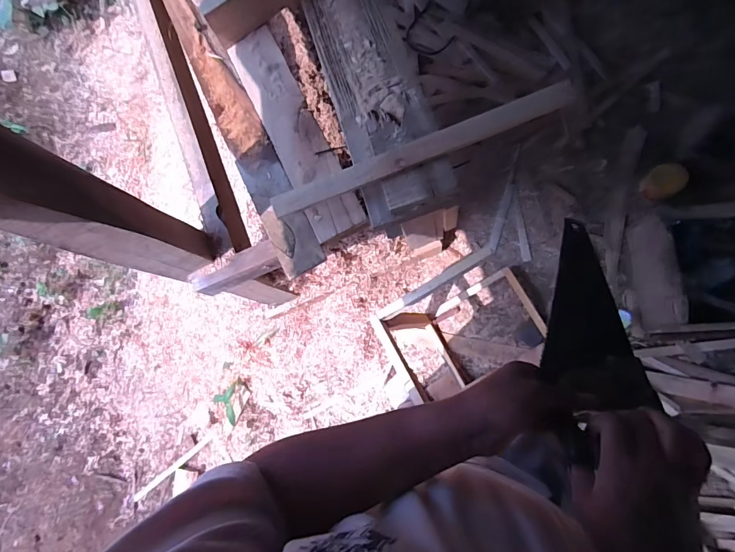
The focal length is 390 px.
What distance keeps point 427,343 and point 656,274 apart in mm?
694

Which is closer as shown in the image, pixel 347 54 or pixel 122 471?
pixel 347 54

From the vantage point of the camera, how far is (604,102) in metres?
1.279

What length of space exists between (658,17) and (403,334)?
1379 millimetres

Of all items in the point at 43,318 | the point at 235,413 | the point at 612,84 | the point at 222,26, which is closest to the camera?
the point at 222,26

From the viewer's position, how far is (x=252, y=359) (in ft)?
5.043

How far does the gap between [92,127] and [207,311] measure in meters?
1.502

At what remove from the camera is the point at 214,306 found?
4.707ft

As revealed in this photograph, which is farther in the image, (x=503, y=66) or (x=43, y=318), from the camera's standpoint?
(x=43, y=318)

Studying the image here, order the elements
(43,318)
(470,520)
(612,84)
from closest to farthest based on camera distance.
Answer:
(470,520) < (612,84) < (43,318)

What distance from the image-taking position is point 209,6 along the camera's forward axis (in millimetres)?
676

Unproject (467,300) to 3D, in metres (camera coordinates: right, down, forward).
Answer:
(0.339, 0.082, 1.319)

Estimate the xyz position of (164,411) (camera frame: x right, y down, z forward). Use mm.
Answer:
(-971, 645, 1861)

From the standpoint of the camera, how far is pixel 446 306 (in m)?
1.339

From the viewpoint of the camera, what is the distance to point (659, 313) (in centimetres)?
107.7

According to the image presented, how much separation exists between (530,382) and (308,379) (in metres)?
1.185

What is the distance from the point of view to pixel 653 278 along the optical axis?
1082 millimetres

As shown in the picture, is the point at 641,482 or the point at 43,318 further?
the point at 43,318

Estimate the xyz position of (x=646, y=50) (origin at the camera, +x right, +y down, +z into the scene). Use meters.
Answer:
(0.971, -0.786, 1.358)

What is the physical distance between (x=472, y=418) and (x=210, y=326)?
4.553 ft

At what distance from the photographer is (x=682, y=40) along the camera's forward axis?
1.344 meters

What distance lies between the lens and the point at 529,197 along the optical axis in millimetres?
1302

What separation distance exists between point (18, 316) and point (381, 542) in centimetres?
240.3
